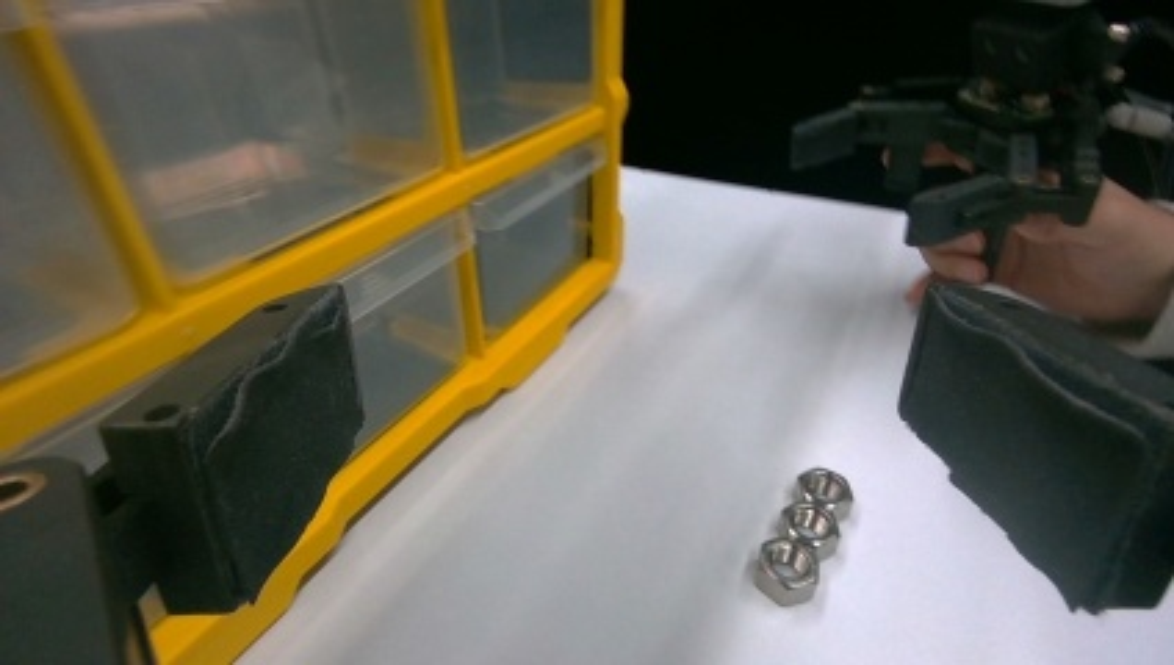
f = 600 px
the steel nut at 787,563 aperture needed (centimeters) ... 2.3
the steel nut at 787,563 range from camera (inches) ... 9.1
